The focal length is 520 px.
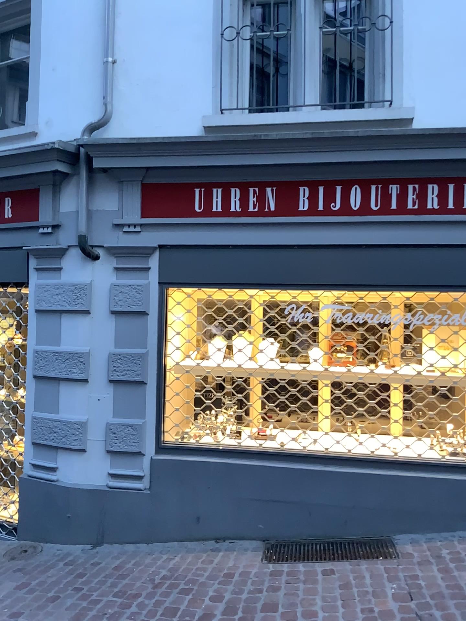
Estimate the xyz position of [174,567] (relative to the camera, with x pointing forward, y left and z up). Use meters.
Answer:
(3.46, 0.38, -1.77)

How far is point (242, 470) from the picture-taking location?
12.7 ft

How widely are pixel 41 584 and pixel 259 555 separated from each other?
1.44 m

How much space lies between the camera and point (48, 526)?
4148 mm

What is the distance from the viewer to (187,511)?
3934mm

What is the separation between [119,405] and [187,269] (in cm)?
119

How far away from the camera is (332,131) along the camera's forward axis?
145 inches

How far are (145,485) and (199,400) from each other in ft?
2.49

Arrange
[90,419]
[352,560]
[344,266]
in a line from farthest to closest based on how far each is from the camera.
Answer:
[90,419] → [344,266] → [352,560]

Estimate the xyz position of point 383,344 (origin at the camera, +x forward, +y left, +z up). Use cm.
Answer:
(396, -116, -31)

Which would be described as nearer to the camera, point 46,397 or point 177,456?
point 177,456

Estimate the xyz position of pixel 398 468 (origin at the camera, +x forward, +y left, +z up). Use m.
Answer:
(3.74, -1.20, -1.19)

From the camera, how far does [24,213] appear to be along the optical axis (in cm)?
440

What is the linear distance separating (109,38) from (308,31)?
5.20 ft

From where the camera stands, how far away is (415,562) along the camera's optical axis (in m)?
3.22

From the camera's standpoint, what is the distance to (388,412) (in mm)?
3885

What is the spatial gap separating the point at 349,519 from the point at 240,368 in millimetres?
1347

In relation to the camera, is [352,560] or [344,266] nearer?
[352,560]

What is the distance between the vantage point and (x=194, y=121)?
4004 millimetres

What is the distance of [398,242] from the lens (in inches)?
149

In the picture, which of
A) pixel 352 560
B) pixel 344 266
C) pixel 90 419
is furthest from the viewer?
pixel 90 419

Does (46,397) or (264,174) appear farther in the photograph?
(46,397)

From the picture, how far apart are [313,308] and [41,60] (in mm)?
3060
